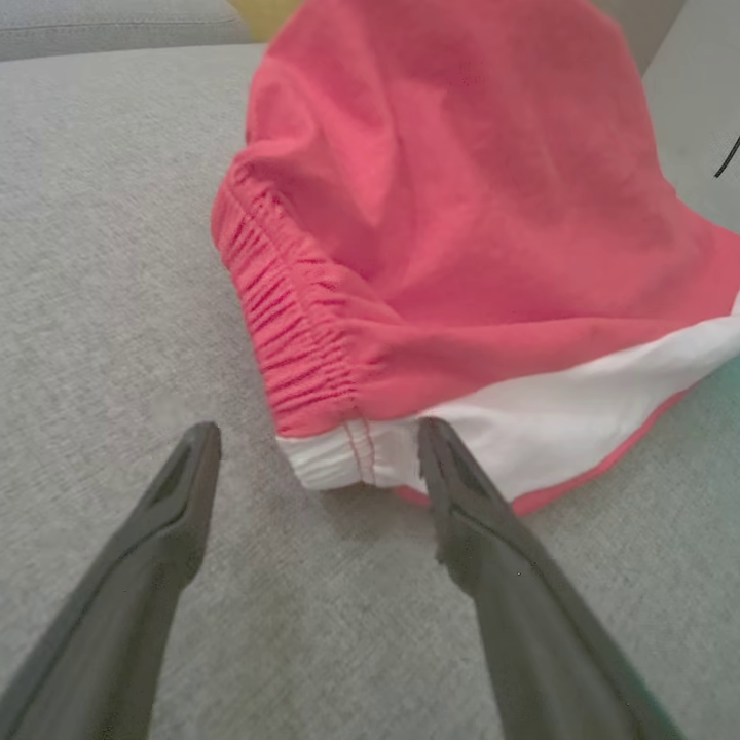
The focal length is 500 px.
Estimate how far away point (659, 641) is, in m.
0.14
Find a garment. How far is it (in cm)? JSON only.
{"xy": [487, 284], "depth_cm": 14.7}
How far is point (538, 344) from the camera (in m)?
0.14
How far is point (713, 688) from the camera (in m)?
0.13
